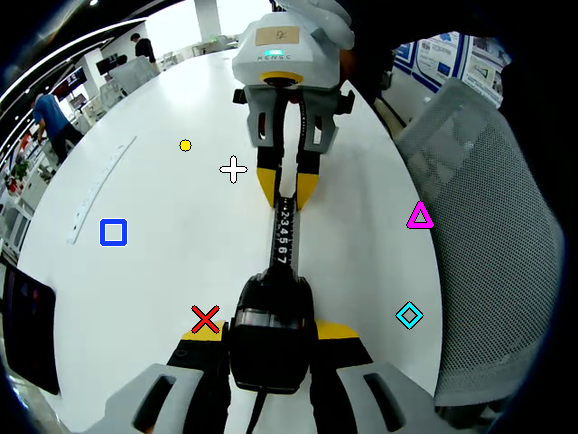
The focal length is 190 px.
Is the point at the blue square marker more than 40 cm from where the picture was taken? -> nope
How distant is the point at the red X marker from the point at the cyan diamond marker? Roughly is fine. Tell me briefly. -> Around 21 cm.
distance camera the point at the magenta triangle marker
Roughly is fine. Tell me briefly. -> 21 cm.
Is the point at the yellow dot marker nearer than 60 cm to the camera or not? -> yep
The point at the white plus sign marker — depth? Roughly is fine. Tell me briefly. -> About 26 cm from the camera.
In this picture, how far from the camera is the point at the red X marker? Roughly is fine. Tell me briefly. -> Around 16 cm.
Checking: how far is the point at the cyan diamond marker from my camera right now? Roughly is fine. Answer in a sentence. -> The camera is 15 cm from the point at the cyan diamond marker.
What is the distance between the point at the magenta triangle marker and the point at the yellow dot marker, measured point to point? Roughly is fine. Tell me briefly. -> Roughly 40 cm.
